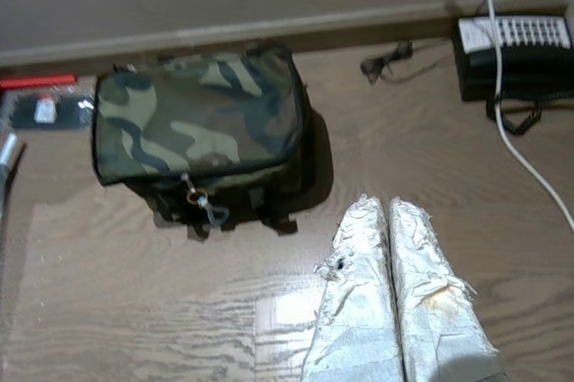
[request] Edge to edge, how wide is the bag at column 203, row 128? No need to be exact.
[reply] 0.31 m
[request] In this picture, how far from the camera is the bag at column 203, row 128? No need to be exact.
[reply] 0.61 m
